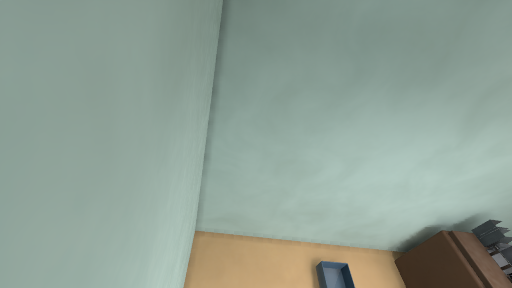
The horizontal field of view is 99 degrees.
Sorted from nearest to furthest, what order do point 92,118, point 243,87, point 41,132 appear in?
point 41,132, point 92,118, point 243,87

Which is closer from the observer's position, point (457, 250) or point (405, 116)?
point (405, 116)

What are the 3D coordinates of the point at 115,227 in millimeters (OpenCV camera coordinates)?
(-127, 76, 200)

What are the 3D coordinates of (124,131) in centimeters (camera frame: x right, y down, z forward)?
(-11.0, -1.0, 18.4)

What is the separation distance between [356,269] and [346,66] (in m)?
1.949

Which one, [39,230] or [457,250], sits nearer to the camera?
[39,230]

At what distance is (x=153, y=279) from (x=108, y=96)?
41.3 centimetres

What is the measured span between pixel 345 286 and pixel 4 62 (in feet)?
7.947

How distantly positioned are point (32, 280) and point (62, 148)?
0.066m

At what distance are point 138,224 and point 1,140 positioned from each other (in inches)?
8.51

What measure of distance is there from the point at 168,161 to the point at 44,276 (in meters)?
0.263

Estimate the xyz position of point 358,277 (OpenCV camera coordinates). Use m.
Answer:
(0.945, 1.230, 2.036)

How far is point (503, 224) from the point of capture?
200.3 cm

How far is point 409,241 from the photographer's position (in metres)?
2.199

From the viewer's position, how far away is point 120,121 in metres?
0.174

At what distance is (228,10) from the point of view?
875mm

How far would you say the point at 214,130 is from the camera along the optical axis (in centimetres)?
126.3

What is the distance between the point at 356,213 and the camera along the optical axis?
185.2 centimetres

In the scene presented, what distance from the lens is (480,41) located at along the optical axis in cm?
96.4

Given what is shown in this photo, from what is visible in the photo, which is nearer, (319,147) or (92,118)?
(92,118)

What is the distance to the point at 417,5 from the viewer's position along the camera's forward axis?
872 mm

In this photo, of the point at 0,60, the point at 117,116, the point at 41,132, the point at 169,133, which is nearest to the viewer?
the point at 0,60

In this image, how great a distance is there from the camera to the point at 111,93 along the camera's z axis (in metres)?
0.153
